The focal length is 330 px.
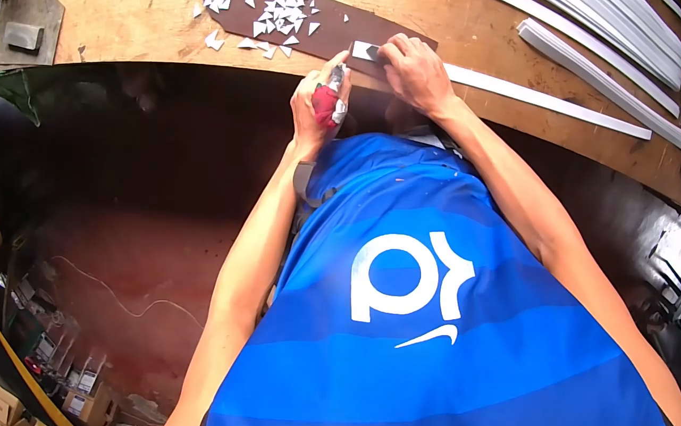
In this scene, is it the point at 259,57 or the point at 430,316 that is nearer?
the point at 430,316

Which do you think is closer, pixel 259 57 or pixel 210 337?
pixel 210 337

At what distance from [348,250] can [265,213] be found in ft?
0.515

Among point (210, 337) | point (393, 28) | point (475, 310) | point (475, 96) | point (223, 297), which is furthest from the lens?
point (475, 96)

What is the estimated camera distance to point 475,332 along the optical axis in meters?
0.208

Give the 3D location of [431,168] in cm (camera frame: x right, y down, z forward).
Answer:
(10.7, -5.2, 37.1)

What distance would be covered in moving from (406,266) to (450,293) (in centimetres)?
4.3

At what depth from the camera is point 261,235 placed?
1.285 feet

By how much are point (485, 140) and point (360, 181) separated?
0.564 ft

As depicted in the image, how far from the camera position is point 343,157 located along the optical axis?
474mm

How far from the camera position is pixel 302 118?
1.423 feet

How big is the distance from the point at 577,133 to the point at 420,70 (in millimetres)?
409

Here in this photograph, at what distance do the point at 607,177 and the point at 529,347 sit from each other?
6.334 ft

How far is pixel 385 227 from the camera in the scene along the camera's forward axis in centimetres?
29.5

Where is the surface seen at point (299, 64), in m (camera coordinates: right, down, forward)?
(-0.067, -0.241, 0.492)

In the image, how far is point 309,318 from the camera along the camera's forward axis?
240 millimetres

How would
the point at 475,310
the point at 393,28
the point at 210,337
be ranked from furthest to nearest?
the point at 393,28 > the point at 210,337 > the point at 475,310

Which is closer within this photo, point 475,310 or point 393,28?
point 475,310

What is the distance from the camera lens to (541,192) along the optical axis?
1.058 feet

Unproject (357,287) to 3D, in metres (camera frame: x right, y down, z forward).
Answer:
(0.014, 0.059, 0.255)

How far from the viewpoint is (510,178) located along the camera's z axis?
1.153 ft

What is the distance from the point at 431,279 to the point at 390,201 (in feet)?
0.315

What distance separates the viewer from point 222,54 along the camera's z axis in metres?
0.472
